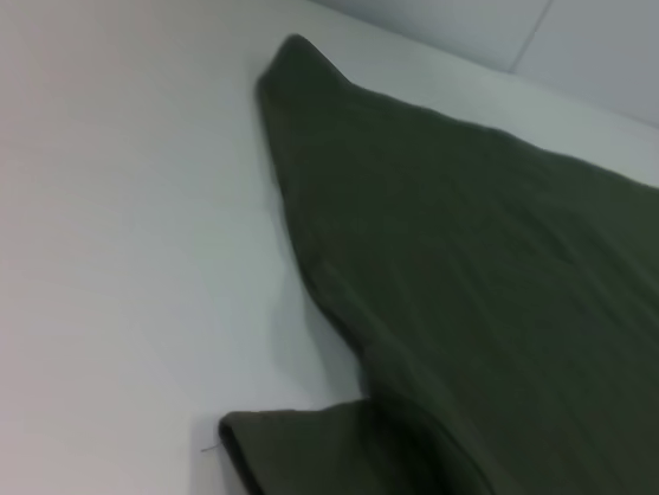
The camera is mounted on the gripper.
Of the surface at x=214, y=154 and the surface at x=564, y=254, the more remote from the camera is the surface at x=564, y=254.
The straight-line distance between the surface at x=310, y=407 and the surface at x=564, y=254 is 30 cm.
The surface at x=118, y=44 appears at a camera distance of 51 cm.
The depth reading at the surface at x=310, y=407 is 27 cm.
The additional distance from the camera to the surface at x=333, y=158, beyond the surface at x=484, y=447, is 19 cm.
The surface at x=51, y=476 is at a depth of 20 cm.
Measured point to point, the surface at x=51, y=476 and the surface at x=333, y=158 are 32 cm apart.
